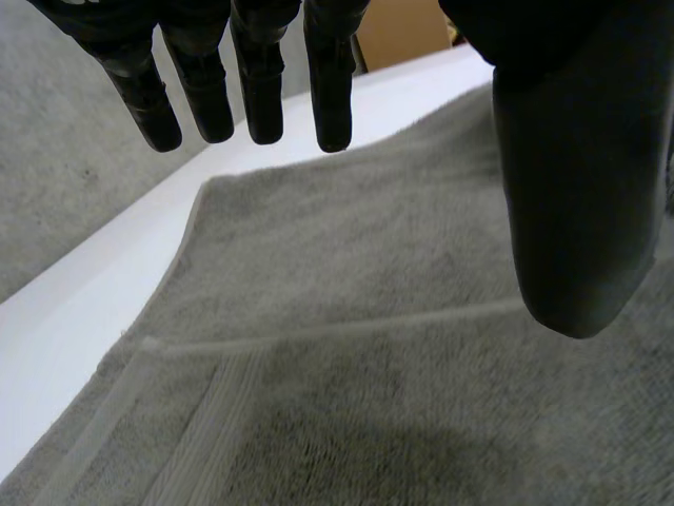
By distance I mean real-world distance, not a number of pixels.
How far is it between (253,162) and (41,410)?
41.0 centimetres

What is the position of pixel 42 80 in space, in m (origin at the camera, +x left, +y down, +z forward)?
(0.421, -0.251, 0.583)

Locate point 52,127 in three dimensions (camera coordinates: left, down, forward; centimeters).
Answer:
(41.3, -18.7, 59.2)

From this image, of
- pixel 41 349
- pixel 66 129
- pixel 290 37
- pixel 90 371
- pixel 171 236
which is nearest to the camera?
pixel 90 371

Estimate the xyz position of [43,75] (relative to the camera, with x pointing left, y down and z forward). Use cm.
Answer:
(42.0, -25.9, 58.5)

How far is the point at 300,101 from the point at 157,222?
41.4 cm

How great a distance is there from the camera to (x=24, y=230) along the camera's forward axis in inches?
22.01

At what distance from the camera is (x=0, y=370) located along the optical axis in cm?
37.9

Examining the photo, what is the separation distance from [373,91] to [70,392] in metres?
0.584

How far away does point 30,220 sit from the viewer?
1.855 ft

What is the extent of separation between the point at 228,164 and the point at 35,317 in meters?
0.333

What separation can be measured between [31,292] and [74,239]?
11.2cm

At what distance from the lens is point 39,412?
297 mm

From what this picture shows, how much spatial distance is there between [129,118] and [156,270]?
39.6 cm

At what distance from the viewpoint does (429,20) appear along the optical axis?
1.206 meters

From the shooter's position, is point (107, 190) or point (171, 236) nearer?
point (171, 236)

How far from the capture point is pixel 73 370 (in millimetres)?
329

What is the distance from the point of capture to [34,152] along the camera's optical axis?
57.2cm

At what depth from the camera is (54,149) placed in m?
0.594

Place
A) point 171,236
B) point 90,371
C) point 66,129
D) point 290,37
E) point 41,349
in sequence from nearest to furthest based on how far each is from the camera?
point 90,371 → point 41,349 → point 171,236 → point 66,129 → point 290,37

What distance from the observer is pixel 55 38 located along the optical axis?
0.600m

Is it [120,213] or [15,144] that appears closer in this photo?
[15,144]
